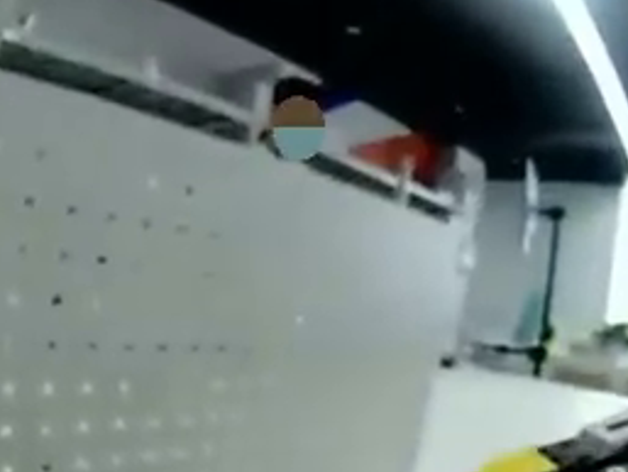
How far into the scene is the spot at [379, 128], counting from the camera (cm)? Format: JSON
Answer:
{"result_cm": 473.3}
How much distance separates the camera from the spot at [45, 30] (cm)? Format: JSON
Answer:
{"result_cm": 247.6}
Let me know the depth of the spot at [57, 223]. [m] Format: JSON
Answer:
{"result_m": 0.262}
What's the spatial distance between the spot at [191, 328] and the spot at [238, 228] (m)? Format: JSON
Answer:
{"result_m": 0.077}
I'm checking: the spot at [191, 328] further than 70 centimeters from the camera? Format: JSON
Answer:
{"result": false}
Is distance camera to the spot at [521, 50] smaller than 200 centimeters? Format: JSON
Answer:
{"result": false}
